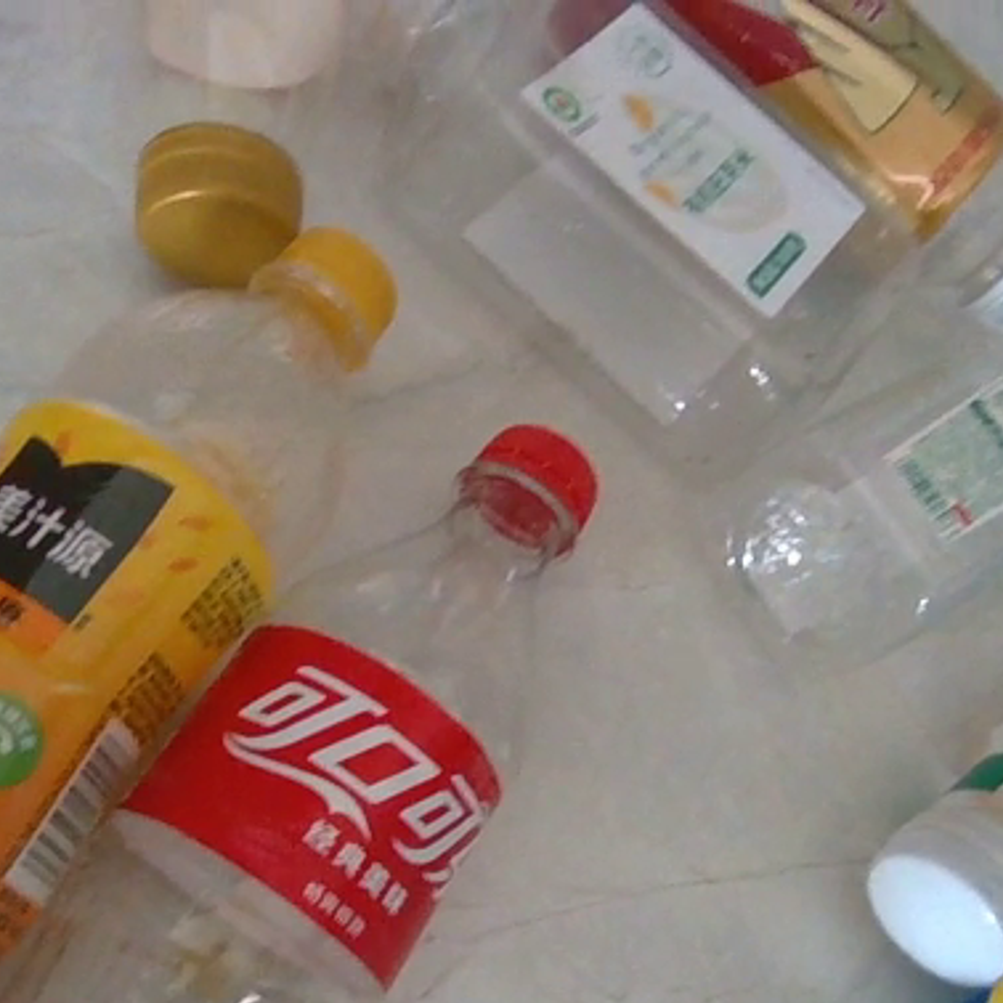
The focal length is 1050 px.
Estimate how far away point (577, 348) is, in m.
0.306
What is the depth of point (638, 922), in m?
0.255
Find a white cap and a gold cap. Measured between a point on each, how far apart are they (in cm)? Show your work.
White cap: pixel (959, 887), depth ≈ 24.1 cm
Gold cap: pixel (216, 187), depth ≈ 23.6 cm
Gap across the image ≈ 23.5 cm
Depth gap = 24.1 - 23.6 = 0.5 cm
Straight-line distance = √(gap across the image² + depth gap²) = √(23.5² + 0.5²) = 23.5 cm
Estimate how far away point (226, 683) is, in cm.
19.7
